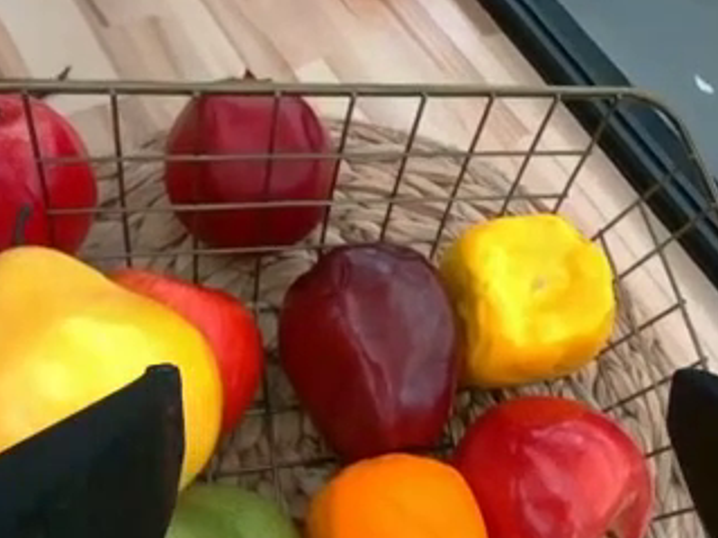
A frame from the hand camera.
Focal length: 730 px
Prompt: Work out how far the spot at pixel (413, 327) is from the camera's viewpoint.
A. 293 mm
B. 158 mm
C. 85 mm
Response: A

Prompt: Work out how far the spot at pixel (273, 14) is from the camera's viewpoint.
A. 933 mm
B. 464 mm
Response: B

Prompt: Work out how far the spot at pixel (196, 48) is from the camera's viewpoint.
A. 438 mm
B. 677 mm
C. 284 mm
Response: A

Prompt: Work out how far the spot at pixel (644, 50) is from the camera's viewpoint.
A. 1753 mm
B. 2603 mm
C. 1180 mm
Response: A

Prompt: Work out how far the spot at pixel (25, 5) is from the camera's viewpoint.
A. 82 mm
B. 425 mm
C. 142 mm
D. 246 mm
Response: B

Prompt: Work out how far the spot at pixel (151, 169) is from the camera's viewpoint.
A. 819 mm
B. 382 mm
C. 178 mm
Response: B

